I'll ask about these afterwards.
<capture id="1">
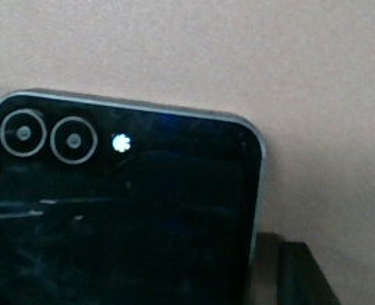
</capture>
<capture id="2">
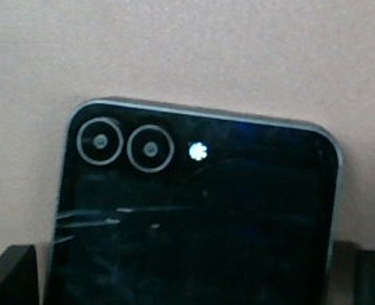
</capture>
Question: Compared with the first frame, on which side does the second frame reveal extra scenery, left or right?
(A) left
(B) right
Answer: A

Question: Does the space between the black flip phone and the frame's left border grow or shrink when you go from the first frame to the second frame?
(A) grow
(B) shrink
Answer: A

